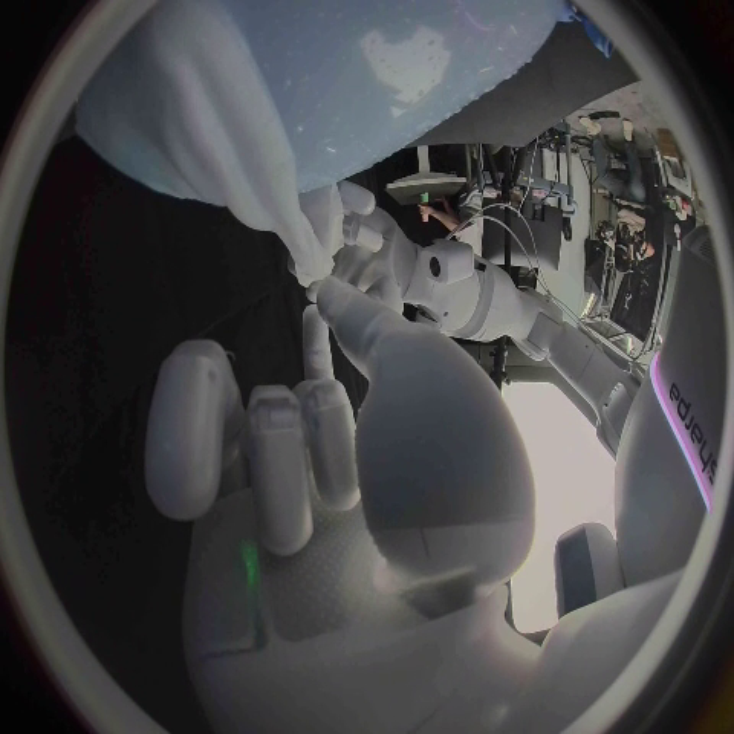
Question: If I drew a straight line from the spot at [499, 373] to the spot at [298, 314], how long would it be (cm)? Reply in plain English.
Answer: approx 95.3 cm

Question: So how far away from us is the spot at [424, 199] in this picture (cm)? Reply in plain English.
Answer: That's 162.2 cm.

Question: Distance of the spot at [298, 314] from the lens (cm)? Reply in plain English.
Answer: The depth is 106.1 cm.

